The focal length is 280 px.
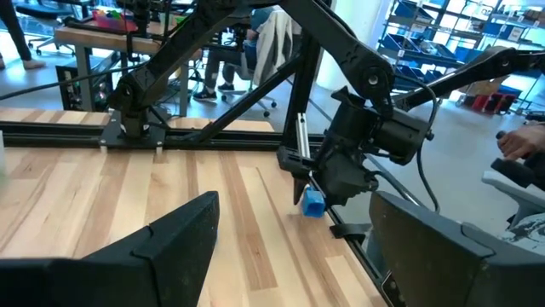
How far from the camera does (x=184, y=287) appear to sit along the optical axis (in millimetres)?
74

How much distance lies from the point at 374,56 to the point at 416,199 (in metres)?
1.970

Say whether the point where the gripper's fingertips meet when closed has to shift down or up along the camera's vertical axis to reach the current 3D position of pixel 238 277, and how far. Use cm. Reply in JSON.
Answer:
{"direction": "down", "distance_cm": 14.4}

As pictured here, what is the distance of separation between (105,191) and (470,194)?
289.9 cm

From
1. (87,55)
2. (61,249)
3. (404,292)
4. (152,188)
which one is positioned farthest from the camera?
(87,55)

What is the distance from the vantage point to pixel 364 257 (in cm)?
43.7

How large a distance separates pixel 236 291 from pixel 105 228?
8.42 inches

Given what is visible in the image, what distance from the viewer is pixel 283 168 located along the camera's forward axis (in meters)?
0.446

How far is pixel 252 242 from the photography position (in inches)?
16.79

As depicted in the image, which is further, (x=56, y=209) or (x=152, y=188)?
(x=152, y=188)

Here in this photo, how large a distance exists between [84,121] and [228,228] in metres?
0.483

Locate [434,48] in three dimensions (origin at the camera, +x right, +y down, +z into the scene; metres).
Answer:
(2.635, -1.769, 4.487)

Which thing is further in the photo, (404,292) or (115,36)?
(115,36)

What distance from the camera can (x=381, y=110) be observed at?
1.309ft

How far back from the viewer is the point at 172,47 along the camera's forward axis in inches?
19.01

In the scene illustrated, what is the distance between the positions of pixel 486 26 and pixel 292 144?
5326 mm

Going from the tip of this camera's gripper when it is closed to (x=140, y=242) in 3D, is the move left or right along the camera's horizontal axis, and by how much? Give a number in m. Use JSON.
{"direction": "left", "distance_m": 0.042}

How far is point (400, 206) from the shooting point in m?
0.089

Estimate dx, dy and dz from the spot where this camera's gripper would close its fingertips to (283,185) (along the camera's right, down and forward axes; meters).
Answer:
(0.008, 0.042, 0.468)

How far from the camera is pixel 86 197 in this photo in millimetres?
446

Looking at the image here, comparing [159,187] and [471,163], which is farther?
[471,163]

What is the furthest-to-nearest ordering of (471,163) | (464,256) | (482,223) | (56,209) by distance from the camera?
(471,163) → (482,223) → (56,209) → (464,256)

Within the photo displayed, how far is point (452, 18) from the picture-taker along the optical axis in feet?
14.186

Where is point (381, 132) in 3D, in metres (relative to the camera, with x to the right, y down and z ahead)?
(0.164, -0.036, 0.420)

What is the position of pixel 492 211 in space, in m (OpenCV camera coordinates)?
(1.839, 0.463, 2.296)

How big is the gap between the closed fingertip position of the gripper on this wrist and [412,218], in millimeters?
42

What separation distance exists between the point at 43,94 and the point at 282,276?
3234mm
